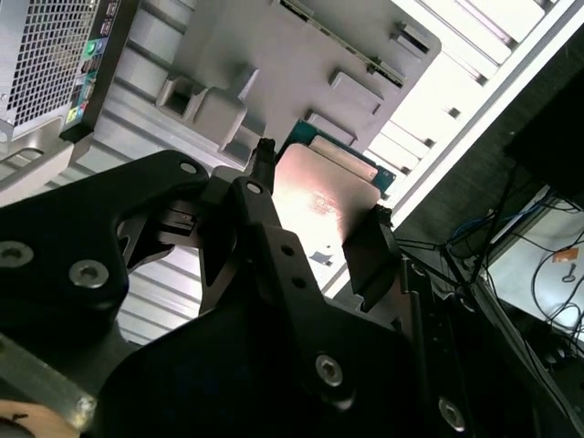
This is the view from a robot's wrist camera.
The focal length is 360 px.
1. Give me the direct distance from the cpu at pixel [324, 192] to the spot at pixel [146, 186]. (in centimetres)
The spot at pixel [146, 186] lies at a distance from the cpu at pixel [324, 192] of about 7.1 centimeters.
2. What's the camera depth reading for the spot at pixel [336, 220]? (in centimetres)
The spot at pixel [336, 220] sits 14.7 centimeters from the camera.
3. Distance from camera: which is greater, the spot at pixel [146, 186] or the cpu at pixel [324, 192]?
When the spot at pixel [146, 186] and the cpu at pixel [324, 192] are compared by camera distance, the farther is the cpu at pixel [324, 192].
